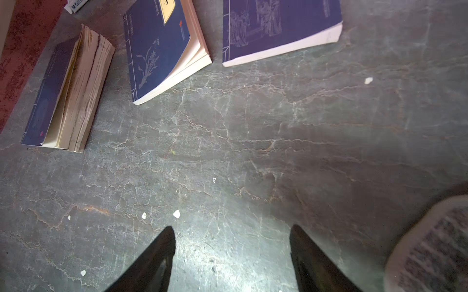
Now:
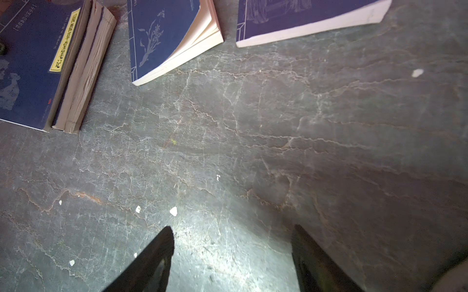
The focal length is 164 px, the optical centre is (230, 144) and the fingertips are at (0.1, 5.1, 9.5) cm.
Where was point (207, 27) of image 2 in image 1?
[198, 51]
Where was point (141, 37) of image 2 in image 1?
[139, 62]
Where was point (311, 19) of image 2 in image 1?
[283, 41]
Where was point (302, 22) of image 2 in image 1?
[276, 44]
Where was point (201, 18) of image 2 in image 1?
[192, 44]
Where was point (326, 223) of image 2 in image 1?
[307, 210]
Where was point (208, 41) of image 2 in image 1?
[199, 63]
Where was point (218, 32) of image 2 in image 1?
[207, 55]
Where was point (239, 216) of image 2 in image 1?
[234, 212]
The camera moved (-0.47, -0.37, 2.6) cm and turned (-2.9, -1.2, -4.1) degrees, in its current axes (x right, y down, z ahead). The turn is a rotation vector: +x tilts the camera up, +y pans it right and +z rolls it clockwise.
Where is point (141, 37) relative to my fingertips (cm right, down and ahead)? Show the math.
Match in image 1: (139, 62)
Lens distortion: small
Corrected for the turn = (139, 62) rotated by (2.9, 1.2, 4.1) degrees = (147, 46)
Shift in y = 46 − 37 = 9 px, too small to triangulate
Estimated depth ≈ 23.1 cm
Right of the camera ≈ -12.6 cm
Down from the camera ≈ -14.0 cm
Offset = (right, down, depth) − fingertips = (-12.6, -14.0, 23.1) − (0.1, 5.1, 9.5) = (-12.7, -19.1, 13.6) cm
Between the fingers? no
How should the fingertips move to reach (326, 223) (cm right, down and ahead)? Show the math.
Match in image 1: (307, 210)
Lens distortion: small
Corrected for the turn = (307, 210) rotated by (2.9, 1.2, 4.1) degrees = (305, 206)
Shift in x = 305 − 326 = -21 px
Pixels from centre = 305 − 230 = 75 px
Depth = (focal length × move right − pixels from centre × move ahead) ÷ shift = (164 × (-0.47) − 75 × 2.6) ÷ (-21) = (-77.08 − 195) ÷ (-21) = -272.08 ÷ (-21) = 13.0 cm
Right of the camera ≈ 7.6 cm
Down from the camera ≈ 5.9 cm
Offset = (right, down, depth) − fingertips = (7.6, 5.9, 13.0) − (0.1, 5.1, 9.5) = (7.5, 0.8, 3.5) cm
Between the fingers? no
